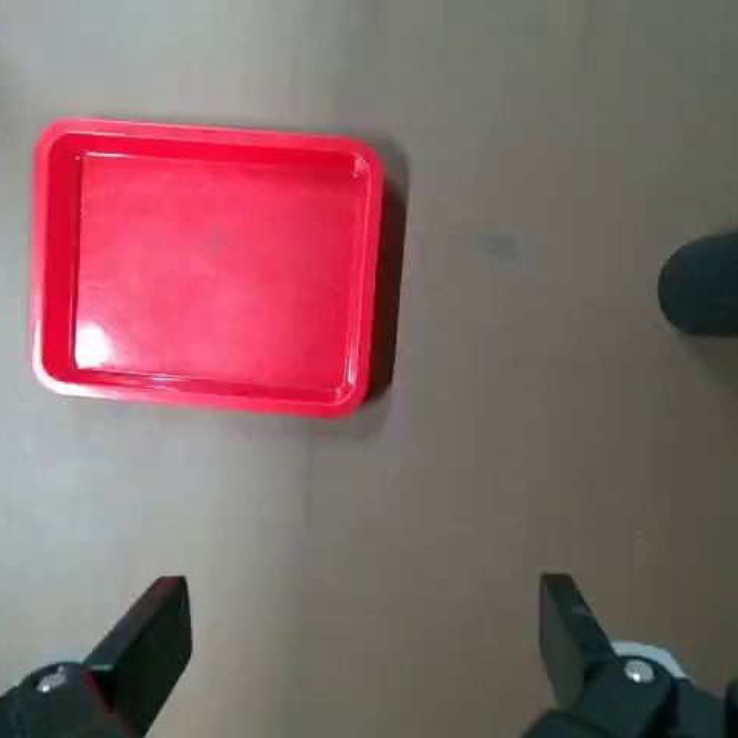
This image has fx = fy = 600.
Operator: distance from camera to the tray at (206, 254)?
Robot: ~59.2 centimetres
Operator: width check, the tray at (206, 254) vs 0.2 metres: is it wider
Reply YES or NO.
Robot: YES
